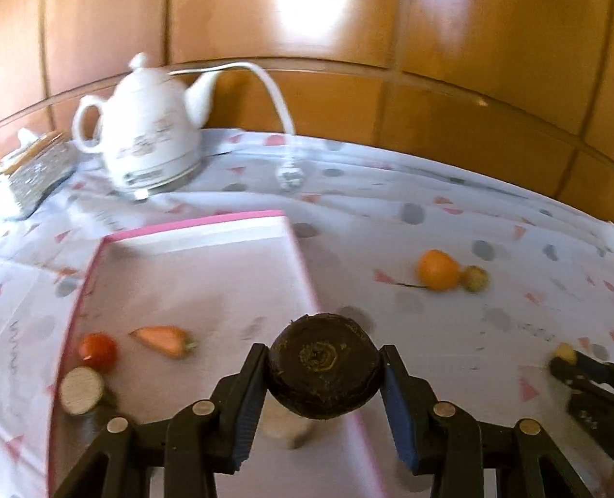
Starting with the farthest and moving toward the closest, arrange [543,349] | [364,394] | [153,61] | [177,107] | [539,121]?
[153,61]
[539,121]
[177,107]
[543,349]
[364,394]

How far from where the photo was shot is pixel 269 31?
14.25 inches

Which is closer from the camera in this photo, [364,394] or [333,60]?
[364,394]

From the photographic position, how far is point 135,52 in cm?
38.5

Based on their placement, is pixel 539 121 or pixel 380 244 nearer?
pixel 380 244

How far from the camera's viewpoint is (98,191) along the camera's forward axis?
372 millimetres

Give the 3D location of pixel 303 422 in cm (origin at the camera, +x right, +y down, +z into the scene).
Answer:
(-0.3, 9.0, 13.6)

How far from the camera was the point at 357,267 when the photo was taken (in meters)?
0.269

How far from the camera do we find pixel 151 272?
24.5 cm

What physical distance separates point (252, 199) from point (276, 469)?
0.269m

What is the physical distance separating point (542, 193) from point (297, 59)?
1.643ft

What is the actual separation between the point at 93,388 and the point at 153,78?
0.357m

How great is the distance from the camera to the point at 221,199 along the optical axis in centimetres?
33.0

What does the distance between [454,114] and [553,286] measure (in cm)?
30.0

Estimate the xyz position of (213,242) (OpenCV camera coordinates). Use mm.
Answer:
(-89, -7, 275)

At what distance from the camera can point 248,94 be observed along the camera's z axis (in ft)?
1.418

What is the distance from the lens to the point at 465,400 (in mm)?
172

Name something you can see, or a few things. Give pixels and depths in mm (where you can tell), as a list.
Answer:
- pink tray (298, 255)
- tomato (98, 350): 159 mm
- dark fruit (325, 373): 94 mm
- tissue box (29, 173)
- strawberry (162, 340): 177 mm
- white kettle (150, 132): 312 mm
